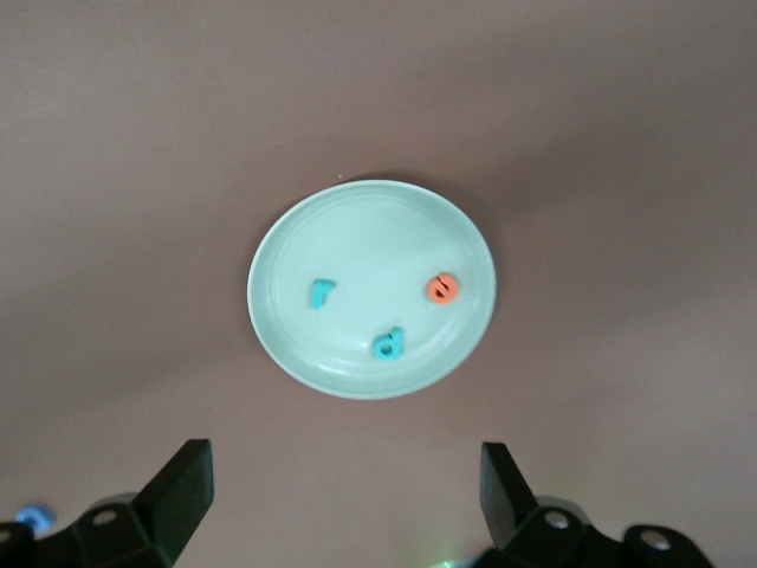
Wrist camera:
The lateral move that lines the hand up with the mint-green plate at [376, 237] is 0.9 centimetres to the right.
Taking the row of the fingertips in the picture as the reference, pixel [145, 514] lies below it.
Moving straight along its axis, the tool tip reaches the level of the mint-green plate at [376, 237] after 21.2 centimetres.
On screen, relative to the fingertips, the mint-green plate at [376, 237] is higher.
